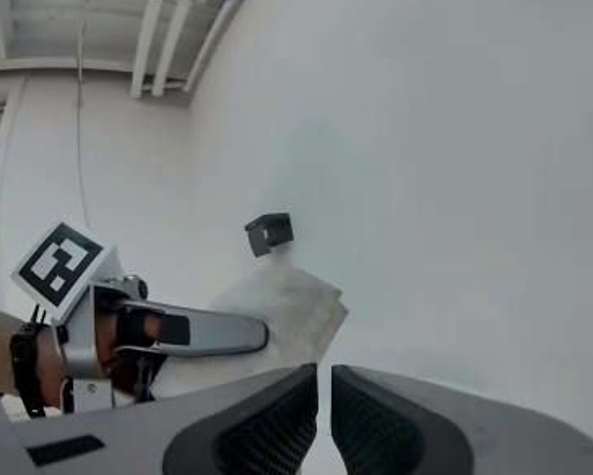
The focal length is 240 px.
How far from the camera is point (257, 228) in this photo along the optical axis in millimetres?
937

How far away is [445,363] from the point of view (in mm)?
474

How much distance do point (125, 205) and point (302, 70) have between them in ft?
5.364

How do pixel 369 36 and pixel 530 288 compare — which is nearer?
pixel 530 288

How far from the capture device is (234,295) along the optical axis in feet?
0.702

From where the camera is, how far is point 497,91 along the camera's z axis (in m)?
0.355

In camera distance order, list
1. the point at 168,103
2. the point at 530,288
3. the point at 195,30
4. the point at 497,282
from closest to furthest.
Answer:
the point at 530,288 → the point at 497,282 → the point at 195,30 → the point at 168,103

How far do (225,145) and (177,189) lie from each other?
2.617 ft

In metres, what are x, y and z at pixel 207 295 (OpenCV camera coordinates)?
(-0.715, 0.455, 1.882)

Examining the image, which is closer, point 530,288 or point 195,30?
point 530,288

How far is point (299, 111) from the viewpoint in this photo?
33.52 inches

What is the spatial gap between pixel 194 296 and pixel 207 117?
53.85 inches

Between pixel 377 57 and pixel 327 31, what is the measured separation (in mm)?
286

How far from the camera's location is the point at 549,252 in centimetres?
30.8

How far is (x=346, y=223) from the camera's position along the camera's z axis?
0.714 m

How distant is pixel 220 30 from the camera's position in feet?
4.817

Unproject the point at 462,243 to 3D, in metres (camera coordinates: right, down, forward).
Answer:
(0.351, 0.011, 0.450)

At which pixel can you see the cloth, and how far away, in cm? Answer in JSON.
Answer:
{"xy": [286, 306], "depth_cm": 20.1}
